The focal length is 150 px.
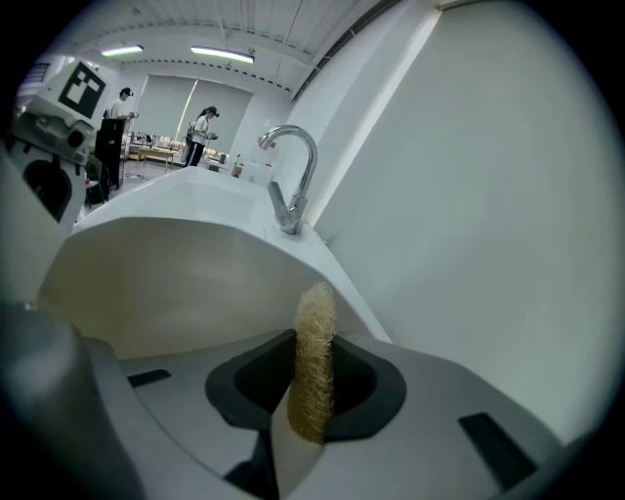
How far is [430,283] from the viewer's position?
253mm

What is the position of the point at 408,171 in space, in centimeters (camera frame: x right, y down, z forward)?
(27.9, -23.5, 33.4)

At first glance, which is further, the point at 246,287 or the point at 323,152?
the point at 323,152

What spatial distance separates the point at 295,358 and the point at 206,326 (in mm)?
108

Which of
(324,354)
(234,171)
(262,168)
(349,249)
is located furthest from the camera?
(234,171)

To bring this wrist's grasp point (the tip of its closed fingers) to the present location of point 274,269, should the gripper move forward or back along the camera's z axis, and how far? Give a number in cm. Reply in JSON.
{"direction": "forward", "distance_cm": 6.4}

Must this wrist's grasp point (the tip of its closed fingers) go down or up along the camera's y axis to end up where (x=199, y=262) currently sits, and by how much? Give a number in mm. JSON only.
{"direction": "up", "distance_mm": 46}

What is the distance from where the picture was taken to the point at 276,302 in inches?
6.74

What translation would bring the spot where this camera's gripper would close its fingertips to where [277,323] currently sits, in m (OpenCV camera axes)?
(-0.030, 0.029, 0.060)

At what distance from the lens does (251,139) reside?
2.845 metres

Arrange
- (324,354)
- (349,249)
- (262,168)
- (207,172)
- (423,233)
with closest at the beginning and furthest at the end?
(324,354) → (423,233) → (349,249) → (207,172) → (262,168)

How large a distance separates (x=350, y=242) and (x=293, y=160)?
0.681m

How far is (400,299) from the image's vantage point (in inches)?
11.92

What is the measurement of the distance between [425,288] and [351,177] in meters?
0.489

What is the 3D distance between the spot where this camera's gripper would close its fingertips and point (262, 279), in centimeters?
8.4

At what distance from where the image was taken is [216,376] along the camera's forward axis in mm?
43

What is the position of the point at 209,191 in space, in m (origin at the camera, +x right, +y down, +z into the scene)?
(-0.409, -0.264, 0.519)

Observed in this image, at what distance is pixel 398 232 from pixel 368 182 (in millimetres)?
232

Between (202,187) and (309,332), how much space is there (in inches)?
26.77

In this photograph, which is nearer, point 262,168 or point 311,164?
point 311,164

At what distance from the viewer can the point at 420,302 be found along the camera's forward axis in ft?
0.862

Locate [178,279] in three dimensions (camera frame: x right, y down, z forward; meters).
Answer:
(-0.142, 0.026, 0.130)

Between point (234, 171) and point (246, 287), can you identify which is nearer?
point (246, 287)

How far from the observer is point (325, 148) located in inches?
21.25

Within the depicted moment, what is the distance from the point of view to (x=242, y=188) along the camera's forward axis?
644 millimetres

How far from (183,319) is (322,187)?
675mm

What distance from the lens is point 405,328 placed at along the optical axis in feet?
0.900
